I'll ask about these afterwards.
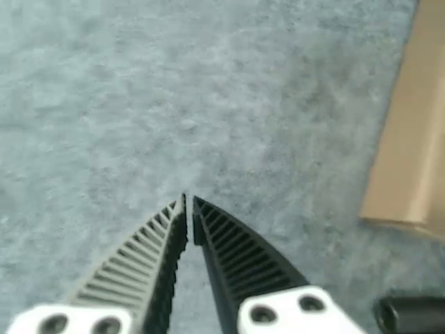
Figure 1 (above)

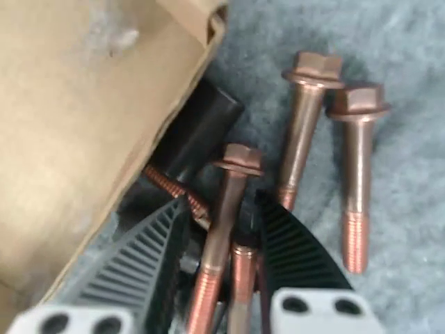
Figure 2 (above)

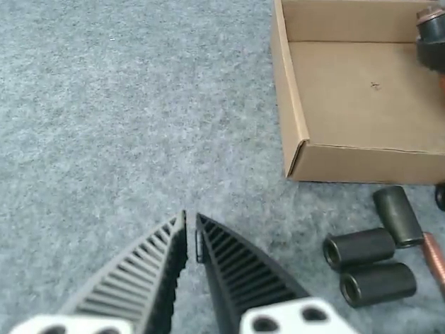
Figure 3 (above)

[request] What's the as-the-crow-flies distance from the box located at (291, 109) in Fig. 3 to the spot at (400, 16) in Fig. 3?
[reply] Approx. 16.8 cm
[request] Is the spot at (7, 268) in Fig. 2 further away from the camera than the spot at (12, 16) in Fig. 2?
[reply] Yep
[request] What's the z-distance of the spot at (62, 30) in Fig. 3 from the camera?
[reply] Approx. 30.7 cm
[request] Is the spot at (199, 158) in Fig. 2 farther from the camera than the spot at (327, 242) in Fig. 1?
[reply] Nope
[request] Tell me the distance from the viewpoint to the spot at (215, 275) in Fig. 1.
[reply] Approx. 9.6 cm
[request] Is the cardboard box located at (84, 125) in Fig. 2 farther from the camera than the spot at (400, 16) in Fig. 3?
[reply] Nope
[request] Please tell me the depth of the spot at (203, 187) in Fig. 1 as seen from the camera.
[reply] Approx. 15.4 cm
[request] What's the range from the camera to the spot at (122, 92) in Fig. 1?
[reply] Approx. 15.4 cm
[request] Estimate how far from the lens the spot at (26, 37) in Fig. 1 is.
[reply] Approx. 15.3 cm
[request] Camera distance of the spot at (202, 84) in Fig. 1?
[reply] Approx. 15.7 cm
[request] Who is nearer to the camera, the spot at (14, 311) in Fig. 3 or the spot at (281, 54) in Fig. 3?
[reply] The spot at (14, 311) in Fig. 3
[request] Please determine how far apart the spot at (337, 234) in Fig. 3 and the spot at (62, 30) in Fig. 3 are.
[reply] Approx. 30.2 cm
